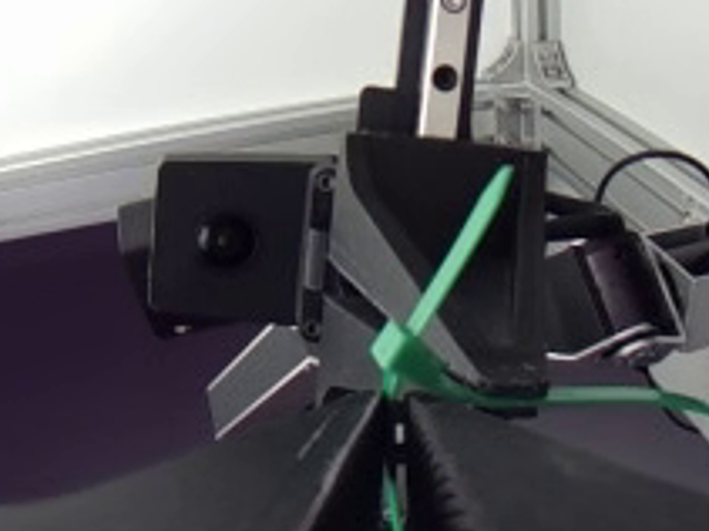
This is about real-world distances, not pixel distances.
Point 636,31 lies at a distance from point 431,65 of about 49.5 cm.
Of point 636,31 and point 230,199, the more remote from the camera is point 636,31.
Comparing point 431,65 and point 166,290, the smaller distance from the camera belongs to point 431,65.
